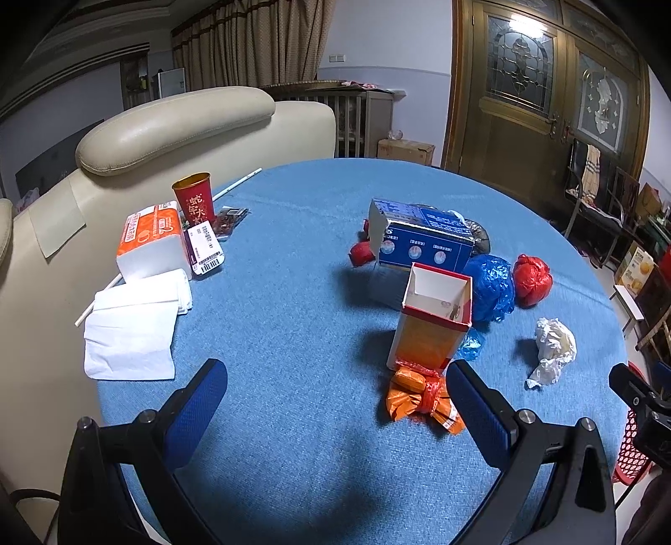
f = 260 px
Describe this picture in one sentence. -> A wrist or gripper camera looks over a cloth-covered round table holding boxes, crumpled bags, tissues and a paper cup, with a sofa on the left and double doors behind.
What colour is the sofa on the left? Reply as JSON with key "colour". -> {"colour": "cream"}
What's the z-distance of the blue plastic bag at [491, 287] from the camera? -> Somewhere near 0.205 meters.
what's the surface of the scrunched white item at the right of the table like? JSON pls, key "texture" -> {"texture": "crumpled"}
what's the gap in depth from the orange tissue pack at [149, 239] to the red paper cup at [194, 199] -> Just about 0.119 meters.
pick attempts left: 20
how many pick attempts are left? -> There are 20 pick attempts left.
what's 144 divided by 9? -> 144 divided by 9 is 16.
